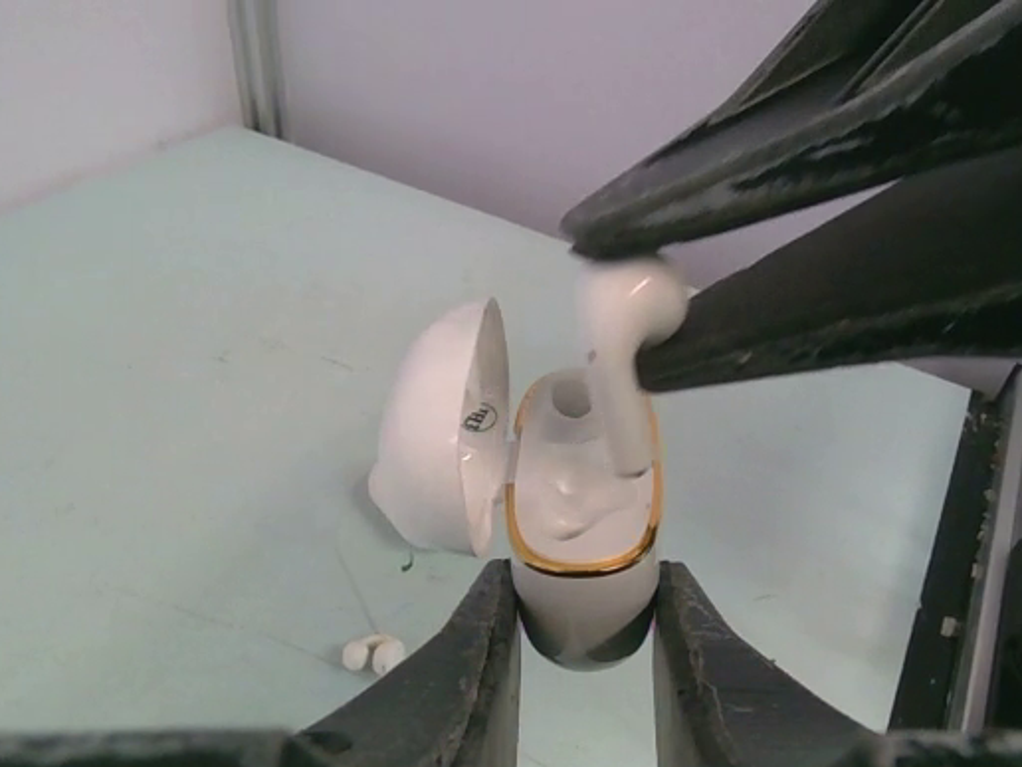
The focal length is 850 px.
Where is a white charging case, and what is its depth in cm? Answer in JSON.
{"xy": [466, 456], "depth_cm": 11.3}
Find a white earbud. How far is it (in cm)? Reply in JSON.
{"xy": [630, 288], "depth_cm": 10.5}
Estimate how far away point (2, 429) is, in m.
0.473
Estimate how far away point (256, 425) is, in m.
0.504
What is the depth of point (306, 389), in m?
0.532
